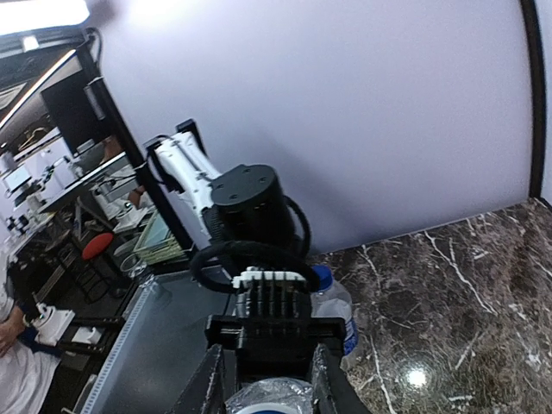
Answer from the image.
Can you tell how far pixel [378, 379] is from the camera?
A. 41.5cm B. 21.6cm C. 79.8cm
A
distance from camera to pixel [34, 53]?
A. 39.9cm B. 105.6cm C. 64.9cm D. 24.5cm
A
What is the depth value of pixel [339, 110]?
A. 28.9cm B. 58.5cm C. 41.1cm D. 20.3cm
B
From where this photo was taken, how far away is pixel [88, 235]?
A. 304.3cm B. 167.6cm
A
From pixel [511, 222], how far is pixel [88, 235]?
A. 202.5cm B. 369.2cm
B
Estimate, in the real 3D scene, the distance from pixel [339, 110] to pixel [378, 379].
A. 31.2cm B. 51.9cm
B
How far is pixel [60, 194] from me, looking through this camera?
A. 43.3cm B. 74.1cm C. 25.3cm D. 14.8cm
B
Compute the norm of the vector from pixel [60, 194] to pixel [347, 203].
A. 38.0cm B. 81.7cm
B
